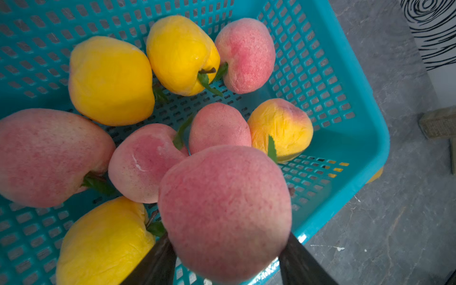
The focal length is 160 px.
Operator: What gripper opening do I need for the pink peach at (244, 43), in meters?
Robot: 0.06
